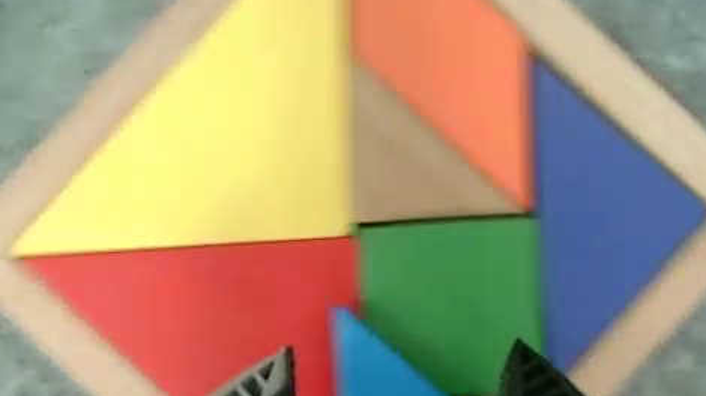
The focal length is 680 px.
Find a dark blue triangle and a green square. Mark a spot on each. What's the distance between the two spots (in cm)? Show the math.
Dark blue triangle: at (606, 200), depth ≈ 13.0 cm
Green square: at (448, 291), depth ≈ 13.1 cm
Gap across the image ≈ 3.5 cm
Depth gap = 13.1 - 13.0 = 0.1 cm
Straight-line distance = √(gap across the image² + depth gap²) = √(3.5² + 0.1²) = 3.5 cm
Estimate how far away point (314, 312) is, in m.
0.131
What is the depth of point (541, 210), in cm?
13.1
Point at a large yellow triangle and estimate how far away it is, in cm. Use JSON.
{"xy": [224, 134], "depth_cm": 13.0}
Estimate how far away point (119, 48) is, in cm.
13.9
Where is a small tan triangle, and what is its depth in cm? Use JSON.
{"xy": [403, 165], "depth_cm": 13.1}
